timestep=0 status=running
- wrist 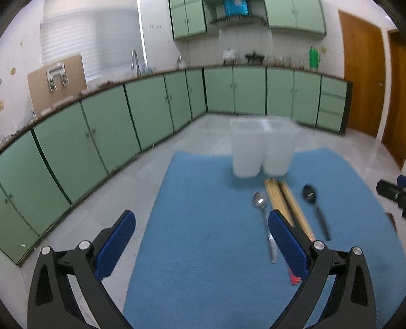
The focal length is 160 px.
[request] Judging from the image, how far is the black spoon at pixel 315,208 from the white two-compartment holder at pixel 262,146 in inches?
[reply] 7 in
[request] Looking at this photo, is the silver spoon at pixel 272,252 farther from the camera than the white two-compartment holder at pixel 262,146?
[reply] no
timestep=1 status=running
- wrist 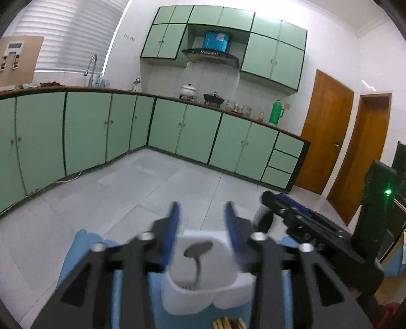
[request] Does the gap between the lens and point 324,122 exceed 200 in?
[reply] no
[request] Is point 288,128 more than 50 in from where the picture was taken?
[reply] yes
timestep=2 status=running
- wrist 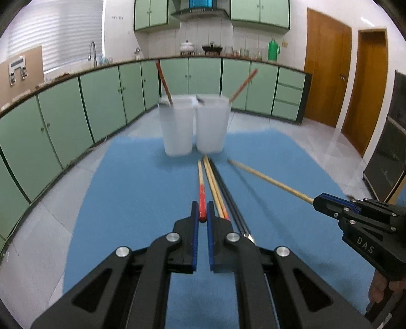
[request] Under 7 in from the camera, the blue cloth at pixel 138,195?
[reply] no
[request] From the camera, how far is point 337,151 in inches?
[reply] 58 in
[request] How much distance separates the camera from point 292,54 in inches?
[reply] 71 in
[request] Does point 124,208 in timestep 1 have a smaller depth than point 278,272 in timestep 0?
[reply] no
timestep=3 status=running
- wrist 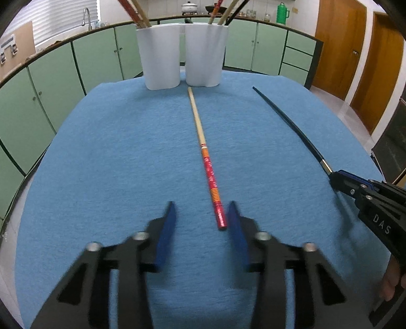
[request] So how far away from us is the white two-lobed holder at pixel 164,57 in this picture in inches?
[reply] 8 in
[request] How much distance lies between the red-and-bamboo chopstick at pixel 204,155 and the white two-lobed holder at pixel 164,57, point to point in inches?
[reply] 7 in
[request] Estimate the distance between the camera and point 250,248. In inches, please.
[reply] 3 in
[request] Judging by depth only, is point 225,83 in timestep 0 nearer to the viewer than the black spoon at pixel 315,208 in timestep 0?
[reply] no
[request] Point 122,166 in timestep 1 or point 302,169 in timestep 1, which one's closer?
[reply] point 122,166 in timestep 1
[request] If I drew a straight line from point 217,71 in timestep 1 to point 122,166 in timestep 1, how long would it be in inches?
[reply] 78 in
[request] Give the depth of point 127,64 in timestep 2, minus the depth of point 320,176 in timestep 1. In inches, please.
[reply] -35 in
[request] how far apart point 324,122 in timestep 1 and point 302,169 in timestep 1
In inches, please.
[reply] 35 in
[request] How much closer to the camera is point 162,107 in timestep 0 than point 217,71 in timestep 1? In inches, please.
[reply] 25 in
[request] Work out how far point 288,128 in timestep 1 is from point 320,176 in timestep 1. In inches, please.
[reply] 42 in
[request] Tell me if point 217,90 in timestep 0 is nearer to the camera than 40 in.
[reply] no
